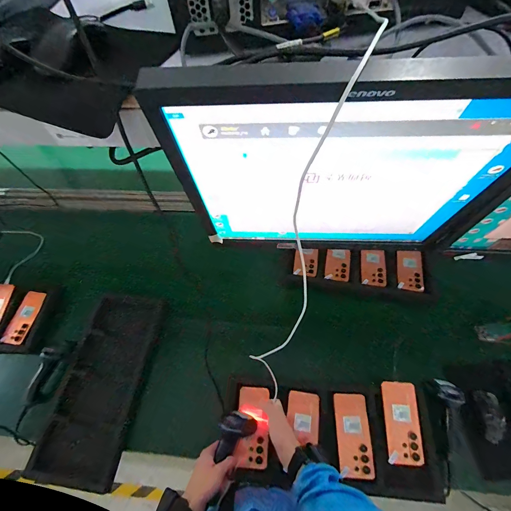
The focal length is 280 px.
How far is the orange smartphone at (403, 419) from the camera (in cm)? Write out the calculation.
Opposite edges: (398, 381), (406, 466)
Actual span across the line of sight ≈ 19.9 cm
Span in pixels = √((406 − 398)² + (466 − 381)²) = 85 px
Depth = focal length × actual span ÷ span in pixels = 280 × 19.9 ÷ 85 = 65.6 cm
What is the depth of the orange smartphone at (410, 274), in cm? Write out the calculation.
Opposite edges: (410, 250), (410, 291)
Actual span across the line of sight ≈ 13.5 cm
Span in pixels = 291 − 250 = 41 px
Depth = focal length × actual span ÷ span in pixels = 280 × 13.5 ÷ 41 = 92.2 cm
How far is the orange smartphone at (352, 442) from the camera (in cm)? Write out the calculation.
Opposite edges: (348, 393), (358, 479)
Actual span across the line of sight ≈ 20.5 cm
Span in pixels = √((358 − 348)² + (479 − 393)²) = 87 px
Depth = focal length × actual span ÷ span in pixels = 280 × 20.5 ÷ 87 = 66.0 cm
